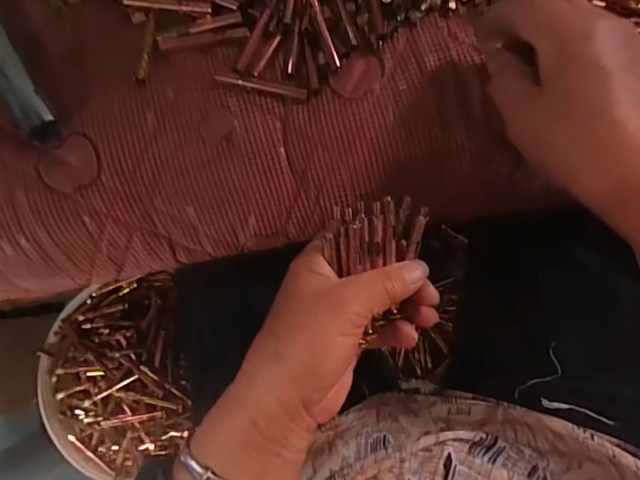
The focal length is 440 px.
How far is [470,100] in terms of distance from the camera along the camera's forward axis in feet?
0.90

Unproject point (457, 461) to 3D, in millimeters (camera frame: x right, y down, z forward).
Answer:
(79, 127, 250)

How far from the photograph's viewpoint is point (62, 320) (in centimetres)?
52.2

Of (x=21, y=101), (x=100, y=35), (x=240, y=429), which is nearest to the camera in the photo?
(x=240, y=429)

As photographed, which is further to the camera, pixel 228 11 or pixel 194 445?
pixel 228 11

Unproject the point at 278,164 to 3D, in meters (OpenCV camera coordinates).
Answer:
(-0.027, -0.049, 0.283)

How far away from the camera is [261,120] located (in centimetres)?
28.3

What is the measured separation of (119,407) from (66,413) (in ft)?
0.28

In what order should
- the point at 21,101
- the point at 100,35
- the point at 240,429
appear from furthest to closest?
the point at 100,35, the point at 21,101, the point at 240,429

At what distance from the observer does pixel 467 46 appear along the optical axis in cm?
28.3

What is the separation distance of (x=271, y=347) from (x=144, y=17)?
0.24 m

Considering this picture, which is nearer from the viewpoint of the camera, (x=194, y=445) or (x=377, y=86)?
(x=194, y=445)

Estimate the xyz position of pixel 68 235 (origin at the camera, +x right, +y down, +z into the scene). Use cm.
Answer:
(-16.0, -0.3, 27.9)

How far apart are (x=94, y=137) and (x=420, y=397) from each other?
29.2cm

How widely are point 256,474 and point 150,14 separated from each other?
287mm

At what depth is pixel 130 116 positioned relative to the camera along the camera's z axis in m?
0.28

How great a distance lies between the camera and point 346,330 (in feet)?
0.69

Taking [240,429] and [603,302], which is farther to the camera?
[603,302]

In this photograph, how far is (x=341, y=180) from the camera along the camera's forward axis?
0.918ft

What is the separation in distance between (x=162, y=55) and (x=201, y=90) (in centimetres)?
3.6

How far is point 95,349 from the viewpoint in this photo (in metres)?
0.50

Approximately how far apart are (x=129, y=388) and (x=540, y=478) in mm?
412

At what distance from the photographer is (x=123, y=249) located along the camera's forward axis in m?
0.29
